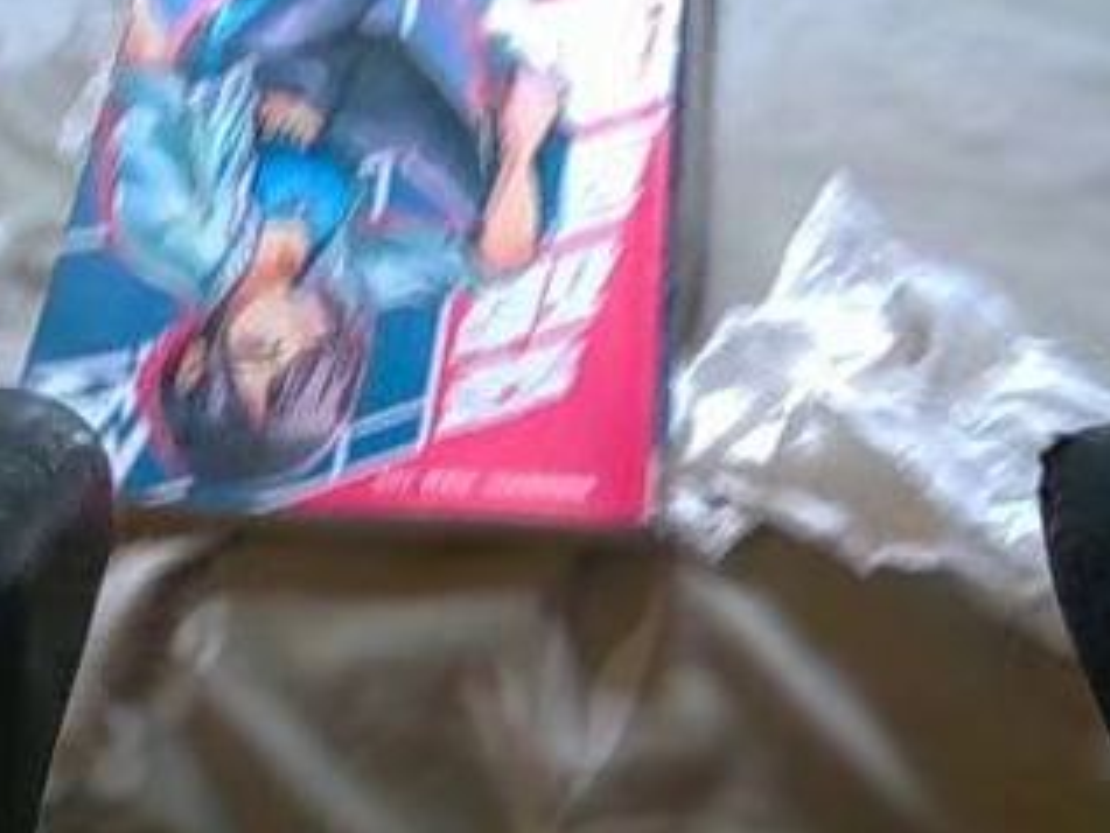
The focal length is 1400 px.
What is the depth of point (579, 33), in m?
0.37
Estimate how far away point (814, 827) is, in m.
0.32
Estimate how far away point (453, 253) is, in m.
0.34
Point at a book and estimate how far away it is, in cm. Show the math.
Location: (365, 257)
Edges: (93, 152), (673, 180)
Apparent span = √((673 - 93)² + (180 - 152)²) = 581 px
Actual span ≈ 15.1 cm
Distance from the camera = focal length × actual span / apparent span = 1400 × 15.1 / 581 = 36.4 cm
